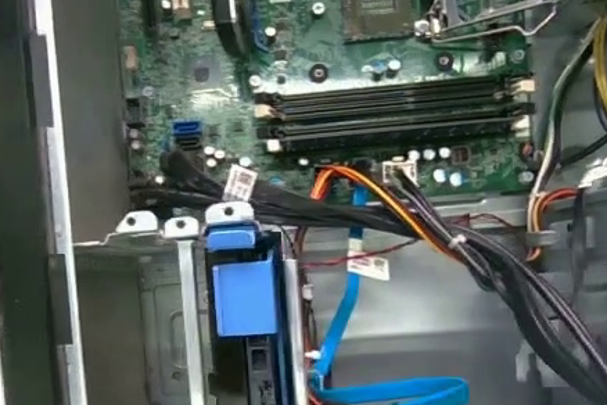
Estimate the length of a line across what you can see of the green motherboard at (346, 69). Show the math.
True size ≈ 24.7 cm
Edge pixels: (122, 69), (530, 69)
Apparent size = 530 − 122 = 408 px
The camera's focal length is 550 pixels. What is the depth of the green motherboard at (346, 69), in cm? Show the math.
Depth = focal length × true size / apparent size = 550 × 24.7 / 408 = 33.3 cm
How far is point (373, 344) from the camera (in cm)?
35.5
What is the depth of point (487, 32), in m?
0.32
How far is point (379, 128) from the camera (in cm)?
31.9
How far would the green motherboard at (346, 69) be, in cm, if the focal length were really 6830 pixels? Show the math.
Depth = focal length × true size / apparent size = 6830 × 24.7 / 408 = 413.5 cm
